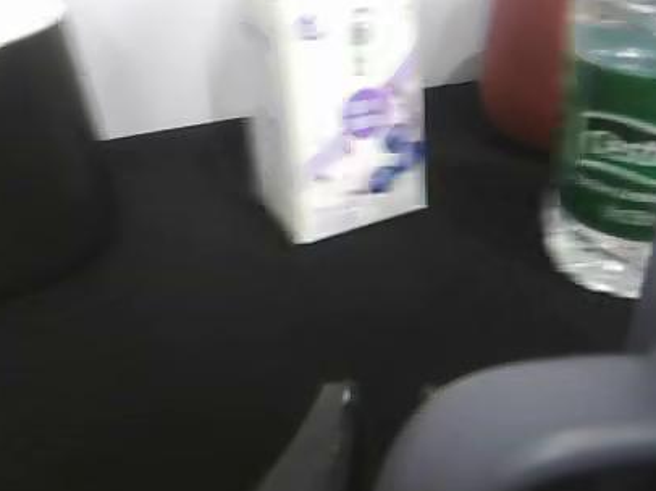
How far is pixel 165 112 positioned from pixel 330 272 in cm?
15.7

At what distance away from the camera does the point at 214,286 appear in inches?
10.93

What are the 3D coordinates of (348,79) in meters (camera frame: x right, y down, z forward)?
(0.007, -0.058, 0.277)

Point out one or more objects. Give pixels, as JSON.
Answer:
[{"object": "handle", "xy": [530, 428]}]

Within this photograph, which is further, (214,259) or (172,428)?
(214,259)

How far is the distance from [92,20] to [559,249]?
0.763 ft

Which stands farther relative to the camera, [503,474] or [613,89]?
[613,89]

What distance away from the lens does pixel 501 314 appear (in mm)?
254

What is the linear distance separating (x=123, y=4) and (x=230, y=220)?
12.4cm

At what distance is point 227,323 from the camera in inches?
10.18

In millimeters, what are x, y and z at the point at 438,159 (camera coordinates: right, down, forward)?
(50, -39, 354)

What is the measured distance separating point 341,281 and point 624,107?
108 mm

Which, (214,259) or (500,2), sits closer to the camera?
(214,259)

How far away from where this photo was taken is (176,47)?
0.382 m

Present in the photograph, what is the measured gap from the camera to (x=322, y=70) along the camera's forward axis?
0.893 ft

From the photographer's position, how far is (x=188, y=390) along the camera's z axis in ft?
0.765

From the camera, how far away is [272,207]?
1.042 feet

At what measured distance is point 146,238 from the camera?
0.308m
